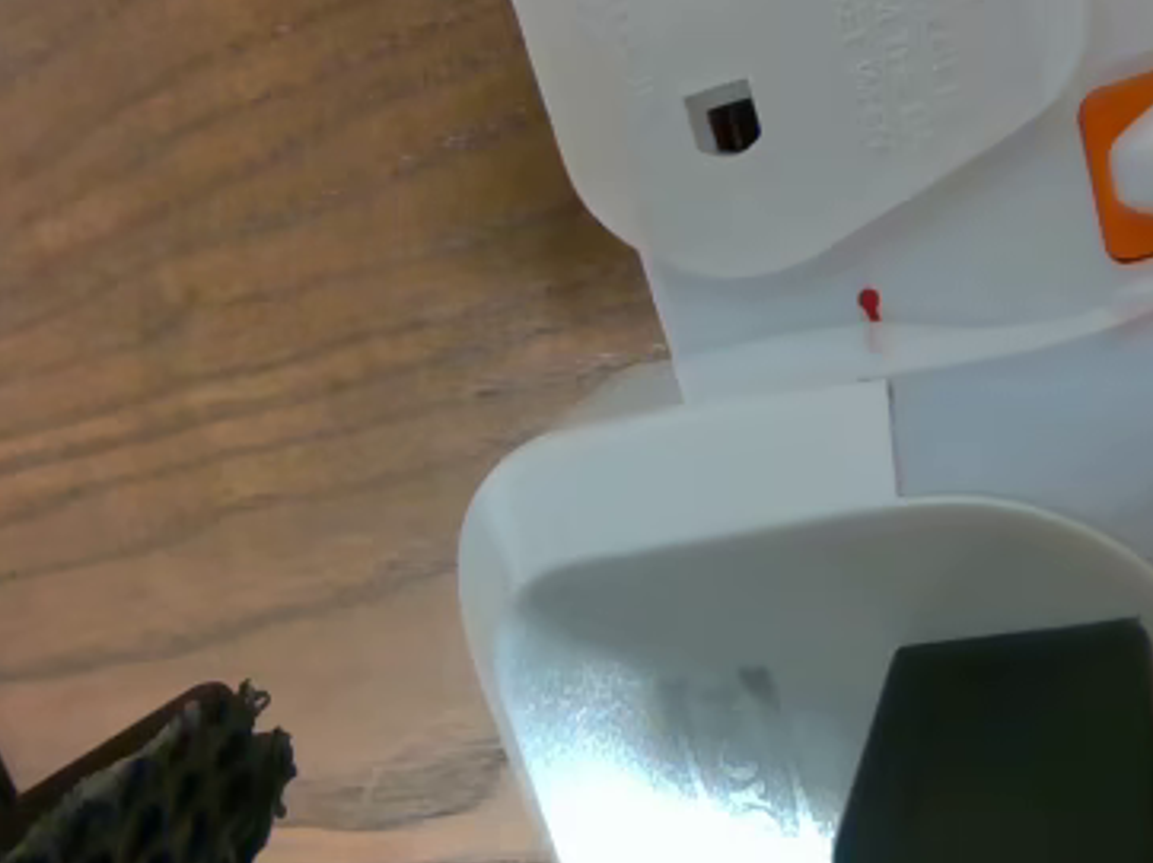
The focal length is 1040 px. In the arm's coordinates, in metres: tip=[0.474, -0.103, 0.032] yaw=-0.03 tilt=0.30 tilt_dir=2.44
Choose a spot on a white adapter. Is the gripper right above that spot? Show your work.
White adapter: pixel (931, 36)
Spot straight below the gripper: (717, 740)
Gap right in the image ≈ 0.016 m
Gap up in the image ≈ 0.063 m
Image right, in the arm's axes = (cos(yaw), sin(yaw)) = (cos(-0.03), sin(-0.03)) = (1.000, -0.030)
Image up, in the arm's axes = (-sin(yaw), cos(yaw)) = (0.030, 1.000)
Move = gap right × image right + gap up × image up = 0.016 × (1.000, -0.030) + 0.063 × (0.030, 1.000) = (0.018, 0.063) m
Goal = tip + move = (0.474, -0.103) + (0.018, 0.063) = (0.492, -0.040) m
Length of the move = √(0.018² + 0.063²) = 0.066 m
Lined up (within 0.02 m)? 0.066 ≥ 0.02, so no
